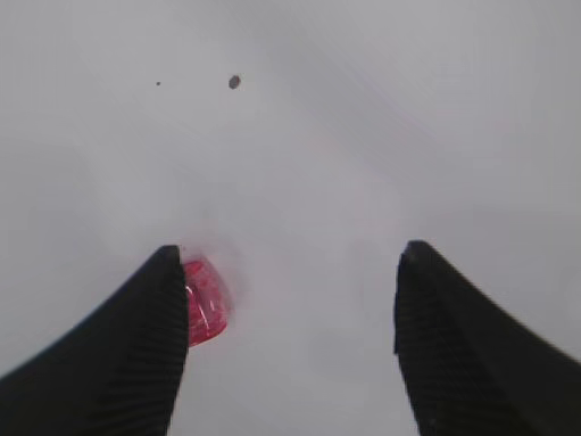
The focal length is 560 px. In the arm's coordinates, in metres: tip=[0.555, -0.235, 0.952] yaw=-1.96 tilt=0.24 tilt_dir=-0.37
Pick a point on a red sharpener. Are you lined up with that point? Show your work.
Red sharpener: pixel (204, 298)
Going straight down, the gripper lands at: (283, 134)
Gap right in the picture ≈ -0.039 m
Gap up in the picture ≈ -0.079 m
Picture right, in the arm's axes = (cos(yaw), sin(yaw)) = (cos(-1.96), sin(-1.96)) = (-0.379, -0.925)
Picture up, in the arm's axes = (-sin(yaw), cos(yaw)) = (0.925, -0.379)
Move = gap right × picture right + gap up × picture up = -0.039 × (-0.379, -0.925) + (-0.079) × (0.925, -0.379) = (-0.058, 0.066) m
Goal = tip + move = (0.555, -0.235) + (-0.058, 0.066) = (0.497, -0.169) m
Distance to move = √((-0.058)² + 0.066²) = 0.088 m
Lined up (within 0.02 m)? 0.088 ≥ 0.02, so no
